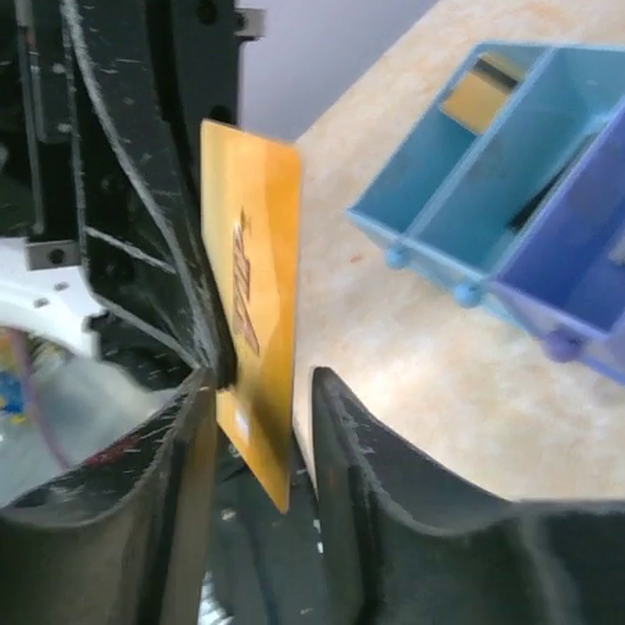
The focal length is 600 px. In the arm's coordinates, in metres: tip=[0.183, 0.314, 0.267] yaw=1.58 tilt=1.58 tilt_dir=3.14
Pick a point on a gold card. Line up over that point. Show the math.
Gold card: at (248, 164)
Where the gripper would land: (264, 379)
Offset right in the image ≈ 0.025 m (measured in the arm's xy plane; from this camera angle, the point appears left of the landing spot)
Offset up in the image ≈ 0.029 m
Image right, in the arm's axes = (cos(yaw), sin(yaw)) = (cos(1.58), sin(1.58)) = (-0.009, 1.000)
Image up, in the arm's axes = (-sin(yaw), cos(yaw)) = (-1.000, -0.009)
Move = offset right × image right + offset up × image up = 0.025 × (-0.009, 1.000) + 0.029 × (-1.000, -0.009) = (-0.029, 0.025) m
Goal = tip + move = (0.183, 0.314) + (-0.029, 0.025) = (0.154, 0.339) m
Length of the move = √((-0.029)² + 0.025²) = 0.038 m
Lined up before the move (within 0.02 m)? 0.038 ≥ 0.02, so no
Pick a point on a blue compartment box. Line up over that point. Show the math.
Blue compartment box: at (588, 201)
Where the gripper would land: (264, 379)
Offset right in the image ≈ 0.078 m
Offset up in the image ≈ 0.188 m
Image right, in the arm's axes = (cos(yaw), sin(yaw)) = (cos(1.58), sin(1.58)) = (-0.009, 1.000)
Image up, in the arm's axes = (-sin(yaw), cos(yaw)) = (-1.000, -0.009)
Move = offset right × image right + offset up × image up = 0.078 × (-0.009, 1.000) + 0.188 × (-1.000, -0.009) = (-0.189, 0.076) m
Goal = tip + move = (0.183, 0.314) + (-0.189, 0.076) = (-0.006, 0.390) m
Length of the move = √((-0.189)² + 0.076²) = 0.204 m
Lined up before the move (within 0.02 m)? 0.204 ≥ 0.02, so no
